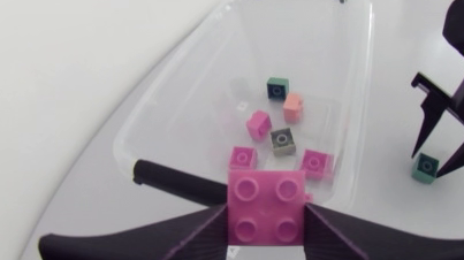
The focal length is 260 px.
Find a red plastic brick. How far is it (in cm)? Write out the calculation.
Position in the image: (265, 192)
Opposite edges: (266, 170), (266, 244)
Size in pixels = 244 − 170 = 74 px
True size ≈ 3.0 cm
Depth = focal length × true size ÷ size in pixels = 260 × 3.0 ÷ 74 = 10.5 cm
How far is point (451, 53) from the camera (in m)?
0.443
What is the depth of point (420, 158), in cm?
31.0
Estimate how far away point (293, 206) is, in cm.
10.3
